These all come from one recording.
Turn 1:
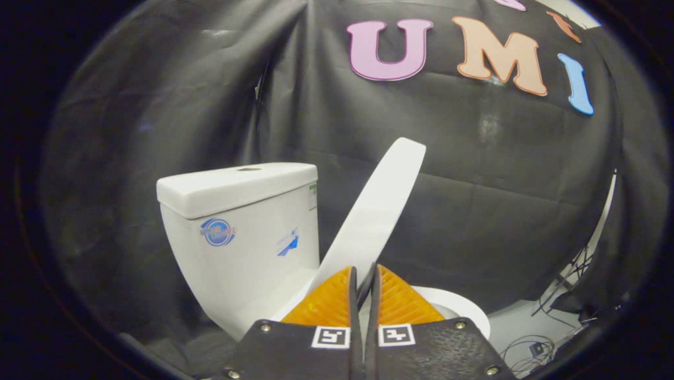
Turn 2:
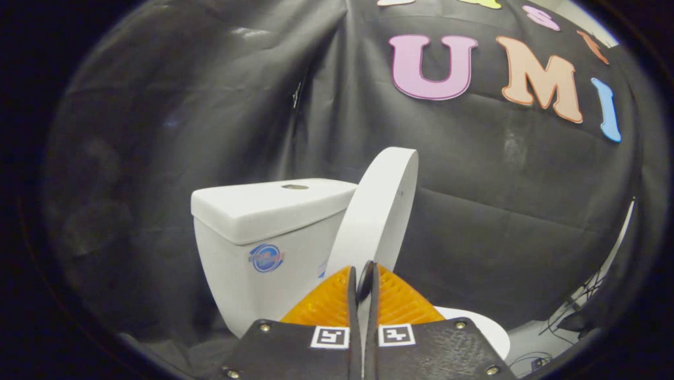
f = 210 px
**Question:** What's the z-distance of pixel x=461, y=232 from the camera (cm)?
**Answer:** 60

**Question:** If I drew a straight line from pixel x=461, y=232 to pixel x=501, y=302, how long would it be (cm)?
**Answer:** 40

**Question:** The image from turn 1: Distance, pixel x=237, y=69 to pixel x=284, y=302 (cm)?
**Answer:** 77

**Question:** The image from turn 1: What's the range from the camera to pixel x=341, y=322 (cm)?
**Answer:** 8

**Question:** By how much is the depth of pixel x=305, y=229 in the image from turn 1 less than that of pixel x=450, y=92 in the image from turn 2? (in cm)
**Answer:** 10

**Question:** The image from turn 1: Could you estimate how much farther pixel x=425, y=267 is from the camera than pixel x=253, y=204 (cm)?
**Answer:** 40

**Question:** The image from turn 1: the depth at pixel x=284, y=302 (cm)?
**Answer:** 41

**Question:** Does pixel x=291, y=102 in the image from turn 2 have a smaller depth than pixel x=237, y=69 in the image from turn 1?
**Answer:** No

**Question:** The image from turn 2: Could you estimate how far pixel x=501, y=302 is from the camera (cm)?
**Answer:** 52

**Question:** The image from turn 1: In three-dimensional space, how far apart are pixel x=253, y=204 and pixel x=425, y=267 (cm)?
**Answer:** 67

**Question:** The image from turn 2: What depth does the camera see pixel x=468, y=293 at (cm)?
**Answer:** 59

